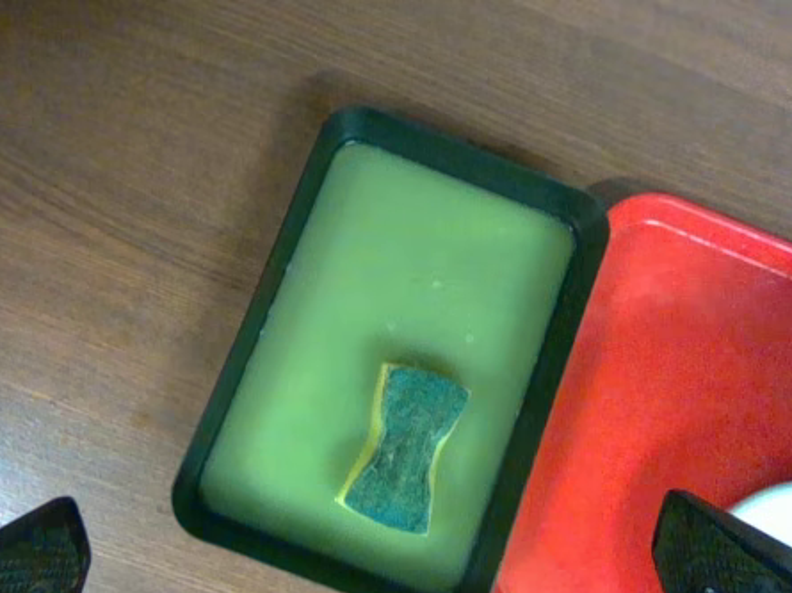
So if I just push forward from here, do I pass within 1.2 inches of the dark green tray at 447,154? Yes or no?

no

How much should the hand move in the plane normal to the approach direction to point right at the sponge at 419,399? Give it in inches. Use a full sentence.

In the gripper's frame, pointing the fingers straight at the sponge at 419,399 calls for a shift of 1.1 inches to the right and 5.0 inches down.

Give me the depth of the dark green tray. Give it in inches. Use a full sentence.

The camera is separated from the dark green tray by 14.6 inches.

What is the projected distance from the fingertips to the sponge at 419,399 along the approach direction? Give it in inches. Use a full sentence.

Projected onto the approach axis, the distance from the fingertips to the sponge at 419,399 comes to 8.9 inches.

